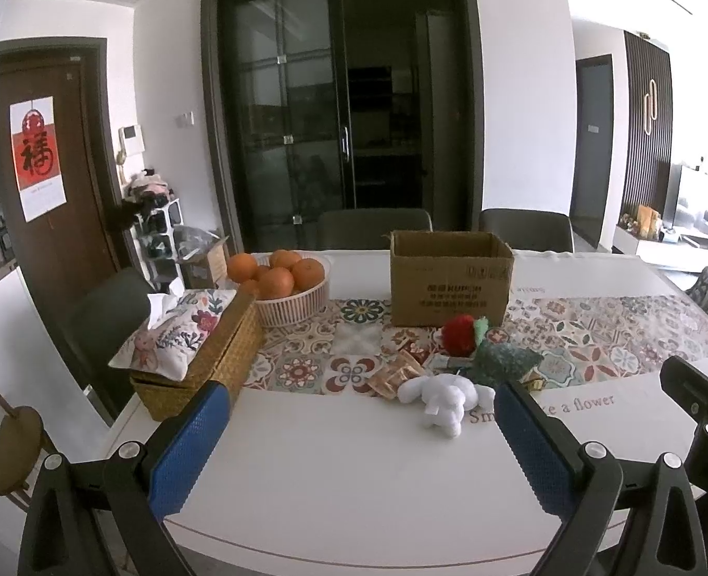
camera distance: the white table at <344, 500> less than the open brown cardboard box at <449, 279>? Yes.
What distance separates the open brown cardboard box at <449, 279> from the spot at pixel <563, 338>? No need to be exact. Around 28cm.
Which one's further back, the green plush at <501, 362> or the spot at pixel <571, 62>? The spot at pixel <571, 62>.
The spot at pixel <566, 148> and the green plush at <501, 362>: distance? No need to be exact. Around 167cm.
Estimate the camera's range to the spot at pixel <380, 59>. No need to be exact. Around 151cm.
What's farther from the viewpoint: the spot at pixel <446, 136> or the spot at pixel <545, 402>? The spot at pixel <446, 136>.
Length of the straight line joining the white table at <344, 500> and the spot at pixel <446, 136>? No need to be exact. Around 189cm.
Estimate the distance from the camera to the spot at pixel <566, 148>. No need to be exact. Around 142cm.
